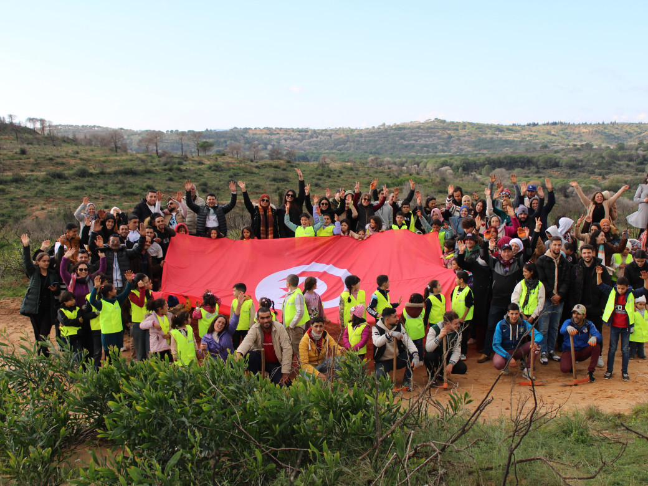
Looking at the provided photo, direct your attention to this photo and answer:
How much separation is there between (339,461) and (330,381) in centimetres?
100

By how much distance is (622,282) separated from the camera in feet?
26.0

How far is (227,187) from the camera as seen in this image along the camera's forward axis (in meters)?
35.6

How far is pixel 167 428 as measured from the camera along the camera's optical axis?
16.6ft

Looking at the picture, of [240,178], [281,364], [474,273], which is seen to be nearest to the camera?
[281,364]

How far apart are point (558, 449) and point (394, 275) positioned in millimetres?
4867

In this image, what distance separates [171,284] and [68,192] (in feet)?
85.3

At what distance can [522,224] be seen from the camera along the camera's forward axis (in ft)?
33.2

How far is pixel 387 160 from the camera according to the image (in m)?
73.3

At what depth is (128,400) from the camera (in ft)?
18.2

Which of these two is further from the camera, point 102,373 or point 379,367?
point 379,367

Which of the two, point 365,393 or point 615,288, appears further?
point 615,288

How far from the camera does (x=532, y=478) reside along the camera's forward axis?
195 inches

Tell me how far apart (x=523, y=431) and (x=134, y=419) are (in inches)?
166

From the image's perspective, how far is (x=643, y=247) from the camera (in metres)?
10.2

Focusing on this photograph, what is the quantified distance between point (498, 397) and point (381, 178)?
35537 mm

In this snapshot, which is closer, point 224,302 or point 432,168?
point 224,302

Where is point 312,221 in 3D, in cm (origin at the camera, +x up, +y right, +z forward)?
(48, -25, 1138)

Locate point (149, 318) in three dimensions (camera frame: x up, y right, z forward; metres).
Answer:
(-1.18, -2.72, 8.06)

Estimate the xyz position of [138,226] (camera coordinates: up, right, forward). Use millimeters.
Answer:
(330, -3717, 10322)

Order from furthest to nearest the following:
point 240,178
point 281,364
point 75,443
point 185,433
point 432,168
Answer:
point 432,168
point 240,178
point 281,364
point 75,443
point 185,433

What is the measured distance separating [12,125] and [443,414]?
216 feet

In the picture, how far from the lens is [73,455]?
587cm
